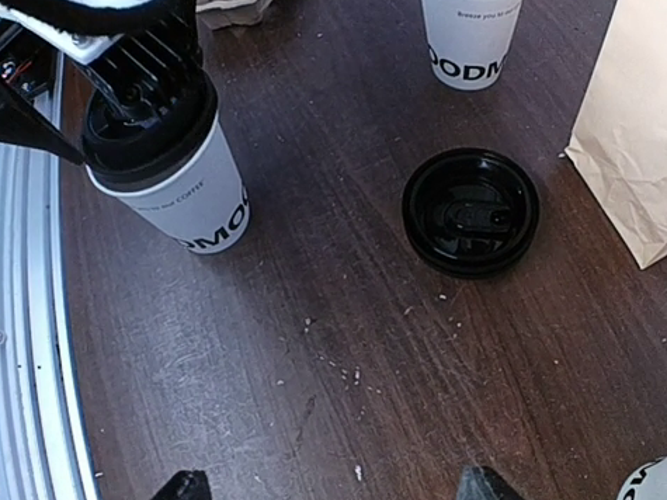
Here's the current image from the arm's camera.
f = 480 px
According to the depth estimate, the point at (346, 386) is 29.3 centimetres from the camera.
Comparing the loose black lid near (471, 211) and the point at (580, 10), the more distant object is the point at (580, 10).
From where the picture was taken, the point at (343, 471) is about 27.0 centimetres away.
